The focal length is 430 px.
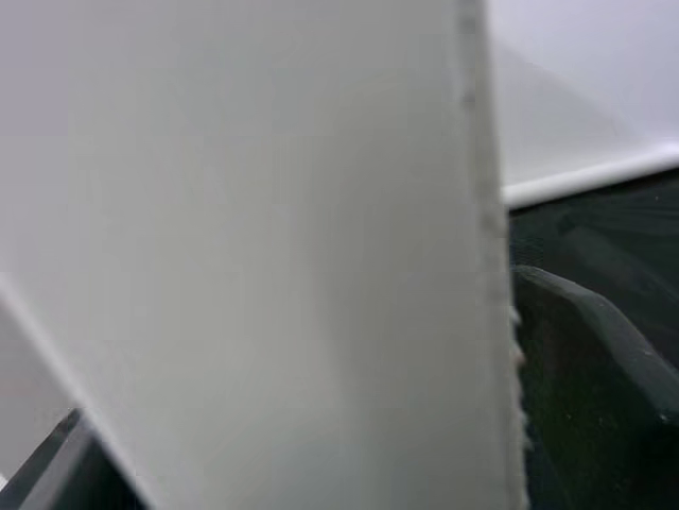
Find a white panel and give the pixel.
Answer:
[266, 256]

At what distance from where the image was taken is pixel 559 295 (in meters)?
0.071
